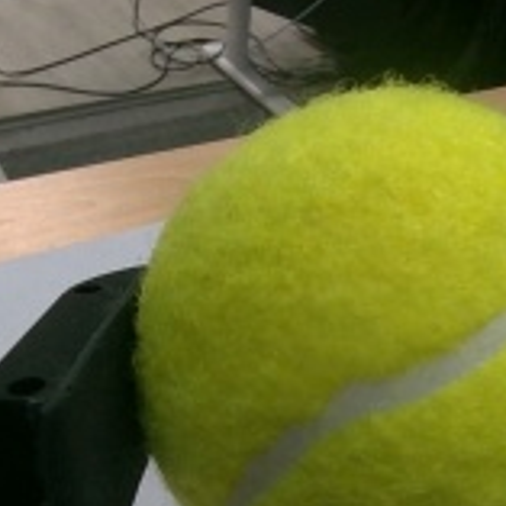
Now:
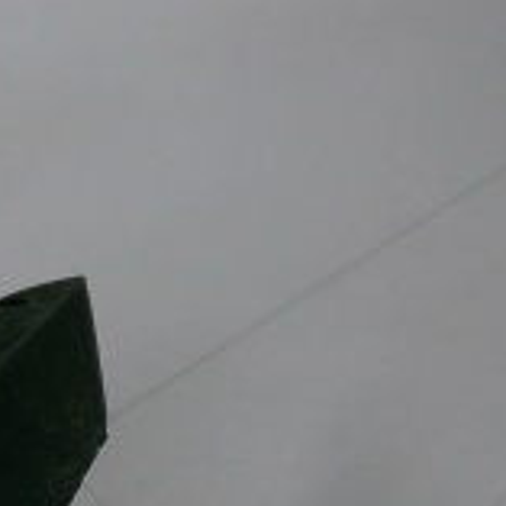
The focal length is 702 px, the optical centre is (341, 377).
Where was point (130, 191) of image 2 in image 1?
hidden
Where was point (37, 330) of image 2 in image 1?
on the gripper
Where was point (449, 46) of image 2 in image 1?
out of view
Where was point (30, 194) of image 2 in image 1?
hidden
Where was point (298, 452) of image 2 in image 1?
out of view
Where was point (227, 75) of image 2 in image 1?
out of view
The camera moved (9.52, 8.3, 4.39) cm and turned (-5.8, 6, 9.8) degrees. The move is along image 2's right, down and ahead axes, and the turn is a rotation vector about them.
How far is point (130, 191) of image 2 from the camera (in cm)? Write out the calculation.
Match in image 1: hidden, so can't triangulate
Estimated depth ≈ 25.9 cm
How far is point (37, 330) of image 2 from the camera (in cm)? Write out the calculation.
Match in image 1: it moves with the camera, so can't triangulate
Estimated depth ≈ 8.3 cm
